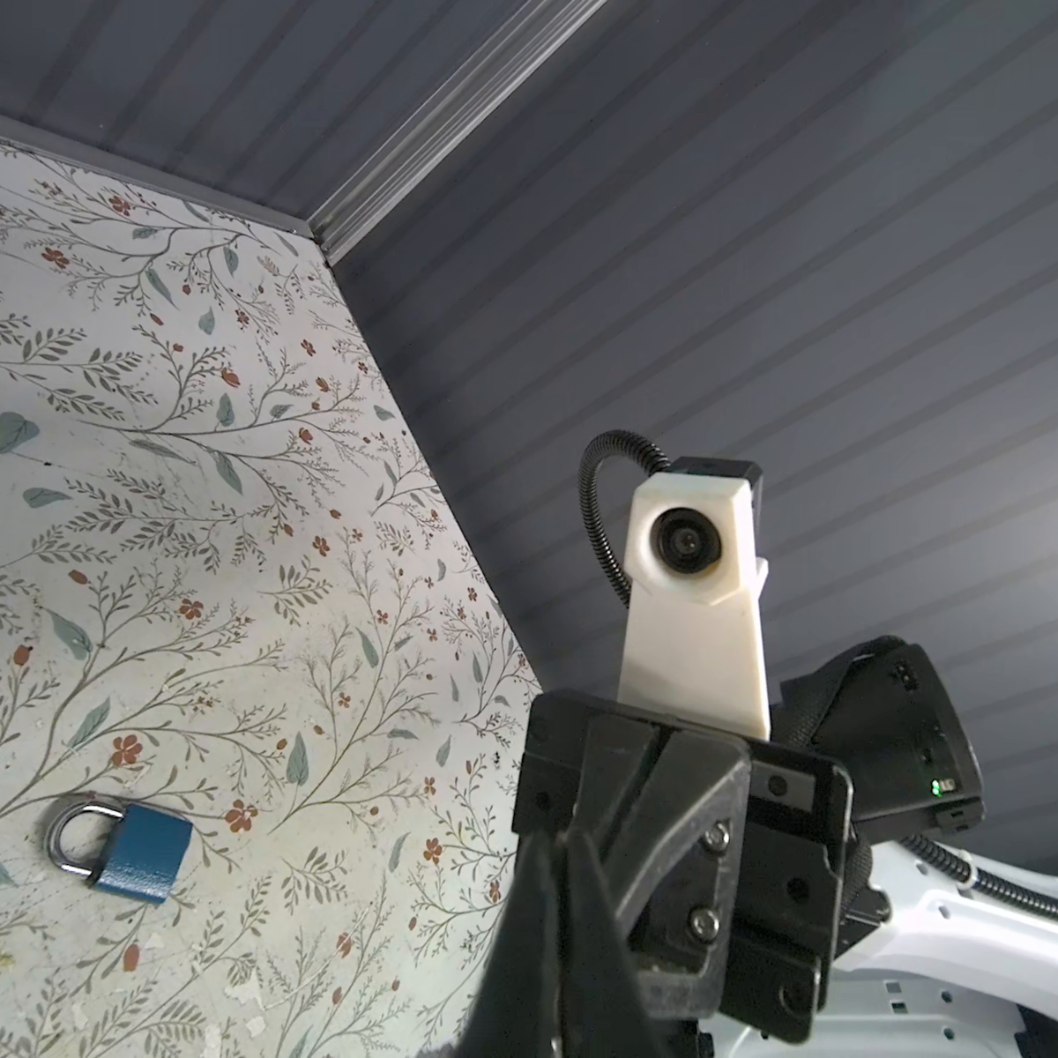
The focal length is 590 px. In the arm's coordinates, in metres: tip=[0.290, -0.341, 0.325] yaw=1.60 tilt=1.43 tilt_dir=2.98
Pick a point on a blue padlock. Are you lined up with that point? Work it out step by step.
Blue padlock: at (145, 850)
Going straight down, the gripper lands: left of the picture
Error right in the picture ≈ 0.046 m
Error up in the picture ≈ 0.096 m
Picture right, in the arm's axes = (cos(yaw), sin(yaw)) = (cos(1.60), sin(1.60)) = (-0.029, 1.000)
Picture up, in the arm's axes = (-sin(yaw), cos(yaw)) = (-1.000, -0.029)
Move = error right · picture right + error up · picture up = 0.046 · (-0.029, 1.000) + 0.096 · (-1.000, -0.029) = (-0.097, 0.043) m
Target = tip + move = (0.290, -0.341) + (-0.097, 0.043) = (0.193, -0.298) m
Distance to move = √((-0.097)² + 0.043²) = 0.106 m
Lined up (within 0.02 m)? 0.106 ≥ 0.02, so no
